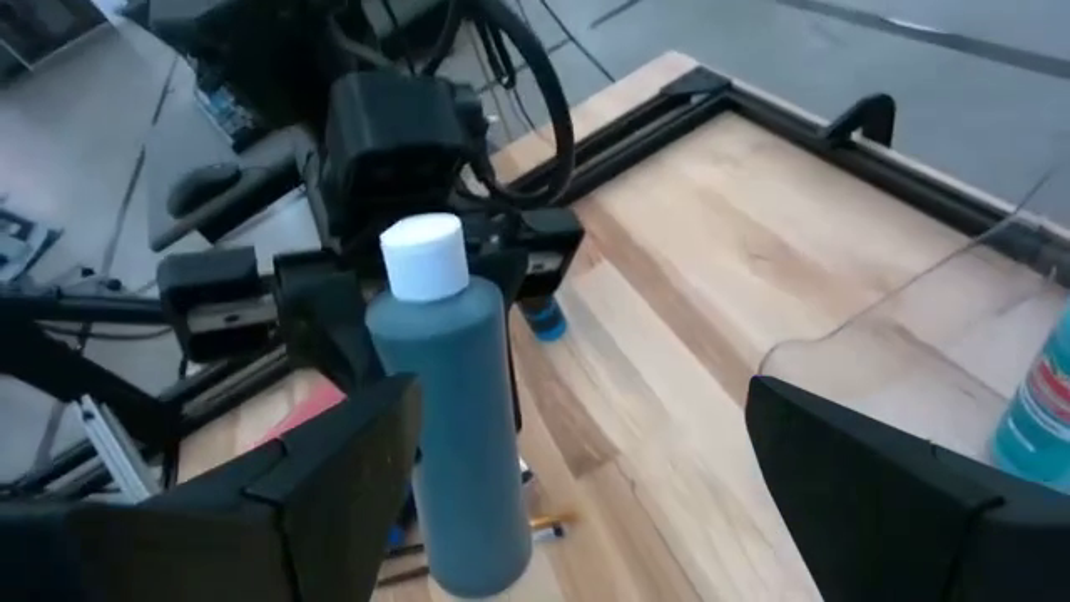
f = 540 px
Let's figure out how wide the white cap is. Approx. 2.7 centimetres.
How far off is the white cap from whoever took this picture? Approx. 17.1 centimetres.
